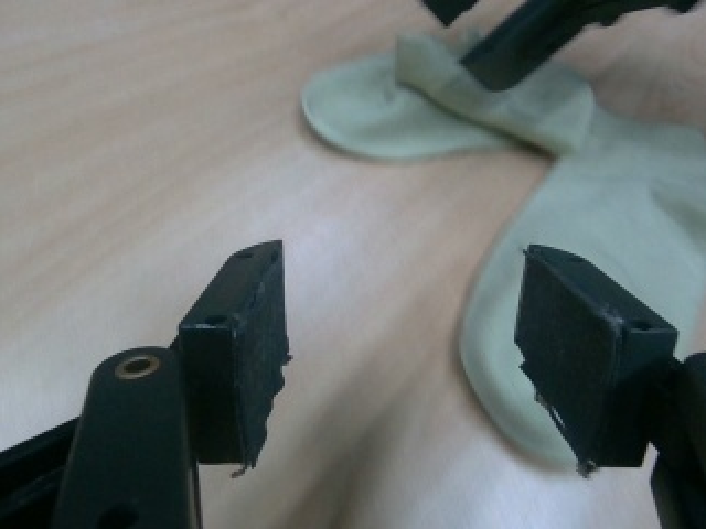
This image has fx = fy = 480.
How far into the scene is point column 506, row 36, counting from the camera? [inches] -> 6.7
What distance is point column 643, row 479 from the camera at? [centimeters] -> 13.8
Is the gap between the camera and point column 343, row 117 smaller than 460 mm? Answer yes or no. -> yes
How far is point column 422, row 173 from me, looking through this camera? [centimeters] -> 19.7
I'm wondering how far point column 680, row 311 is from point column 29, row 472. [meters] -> 0.200
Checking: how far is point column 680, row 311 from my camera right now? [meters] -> 0.176
